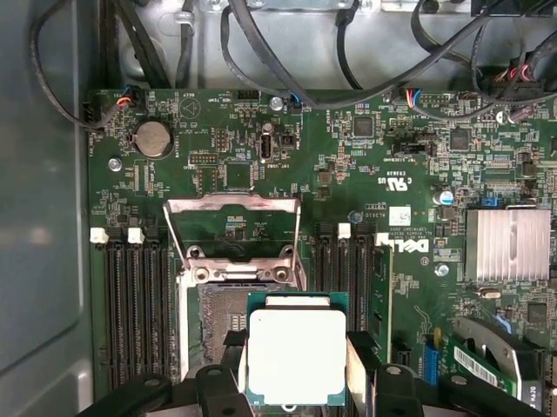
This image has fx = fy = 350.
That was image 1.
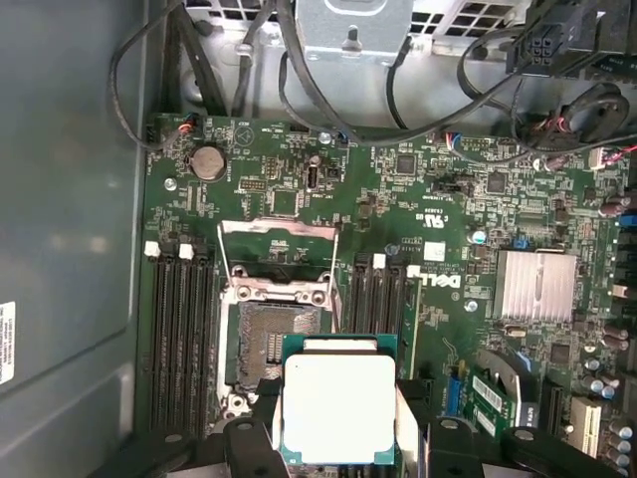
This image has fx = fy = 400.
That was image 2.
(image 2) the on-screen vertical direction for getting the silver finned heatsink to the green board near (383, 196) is up
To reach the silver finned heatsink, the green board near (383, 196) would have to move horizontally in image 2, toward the right.
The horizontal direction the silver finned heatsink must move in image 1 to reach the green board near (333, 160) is left.
